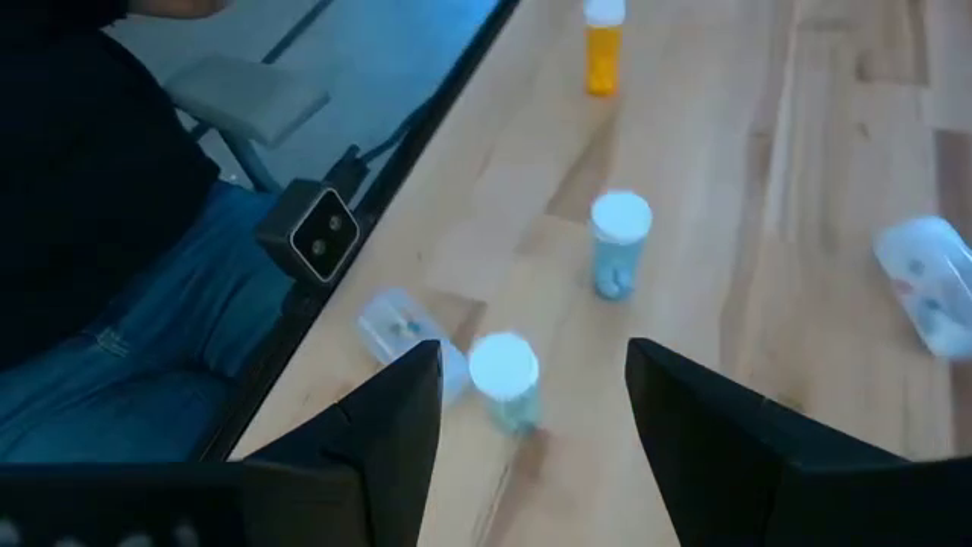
how far ahead of the gripper tips is the upright white-capped blue bottle @ x=504, y=377 along its axis
In inches, please. Answer: 2.8
Up or down in my own frame, to aim at the upright white-capped blue bottle @ x=504, y=377? Answer: down
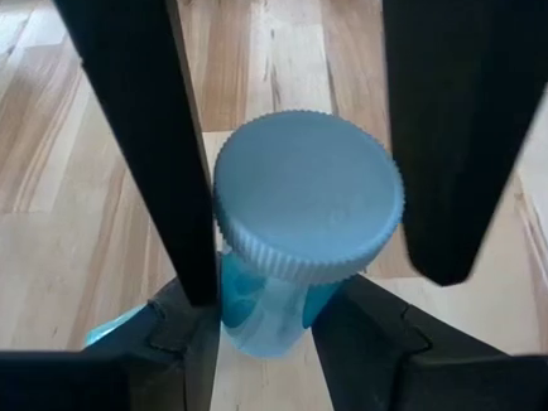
Up or down in my own frame, to aim at the blue bottle @ x=288, y=241? Answer: up
